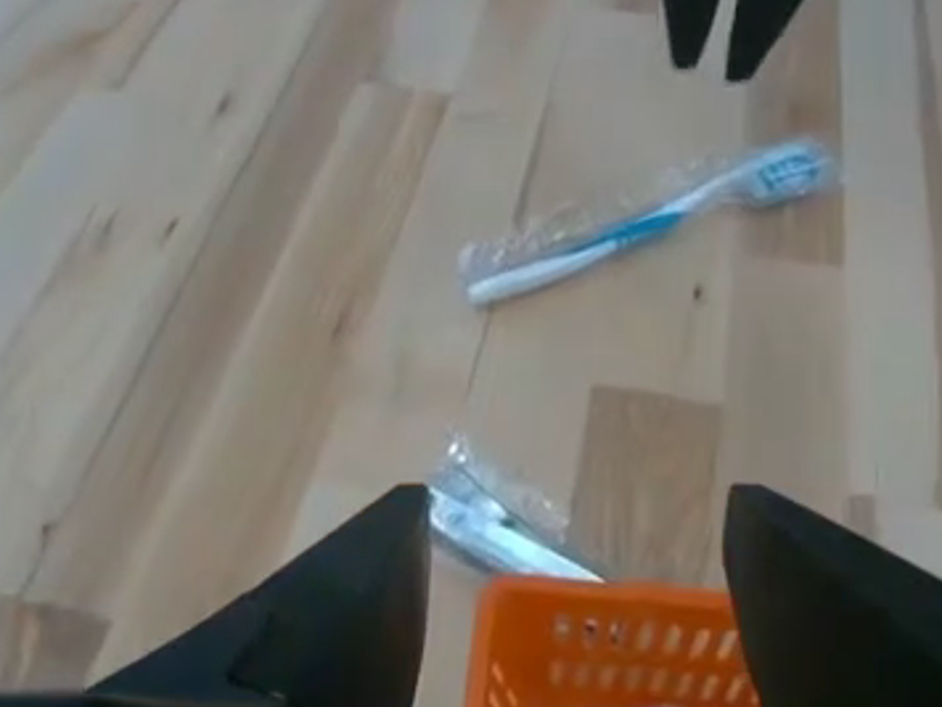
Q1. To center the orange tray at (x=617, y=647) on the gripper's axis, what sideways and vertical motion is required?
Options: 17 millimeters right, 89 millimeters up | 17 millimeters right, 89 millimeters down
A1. 17 millimeters right, 89 millimeters down

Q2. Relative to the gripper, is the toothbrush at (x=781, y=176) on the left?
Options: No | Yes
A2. No

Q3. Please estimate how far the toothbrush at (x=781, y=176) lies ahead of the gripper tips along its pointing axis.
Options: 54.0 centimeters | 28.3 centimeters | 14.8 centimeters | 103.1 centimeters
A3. 28.3 centimeters

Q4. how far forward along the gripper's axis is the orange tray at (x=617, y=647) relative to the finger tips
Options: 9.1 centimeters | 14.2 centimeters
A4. 9.1 centimeters

